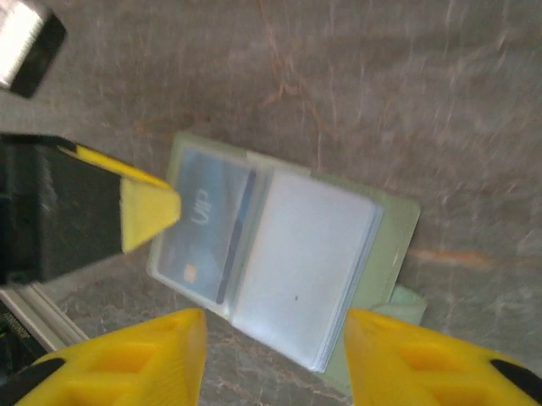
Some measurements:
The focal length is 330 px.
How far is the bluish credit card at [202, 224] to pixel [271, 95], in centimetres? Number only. 8.9
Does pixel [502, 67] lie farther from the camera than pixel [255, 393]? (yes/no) no
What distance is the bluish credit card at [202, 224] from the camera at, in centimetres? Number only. 20.7
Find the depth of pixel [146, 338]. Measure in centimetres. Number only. 7.2
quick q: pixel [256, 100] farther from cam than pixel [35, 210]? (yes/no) yes
